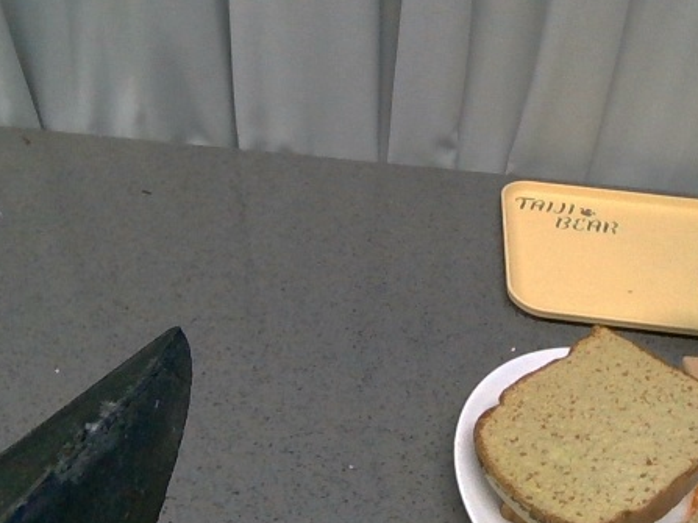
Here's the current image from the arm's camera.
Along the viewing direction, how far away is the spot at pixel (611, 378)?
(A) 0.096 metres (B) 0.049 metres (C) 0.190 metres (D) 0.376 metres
D
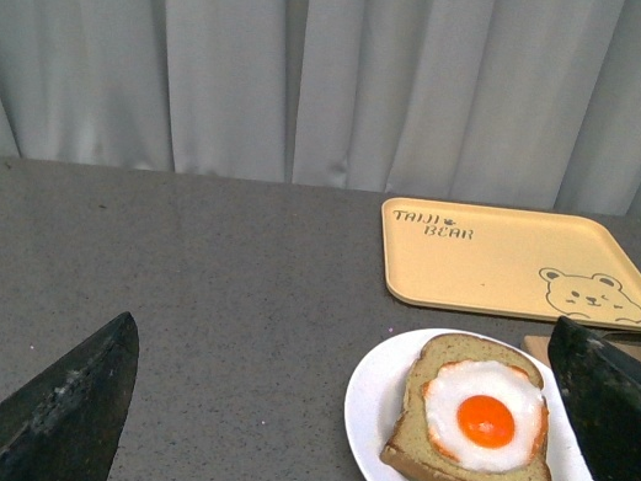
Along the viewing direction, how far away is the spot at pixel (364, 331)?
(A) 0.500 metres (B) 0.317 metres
A
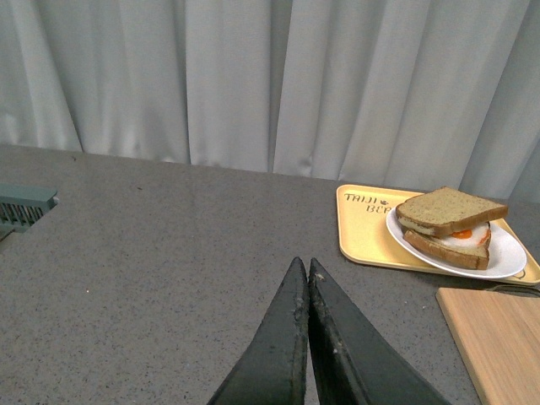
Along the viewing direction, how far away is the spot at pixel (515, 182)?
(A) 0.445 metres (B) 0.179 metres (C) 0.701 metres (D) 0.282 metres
C
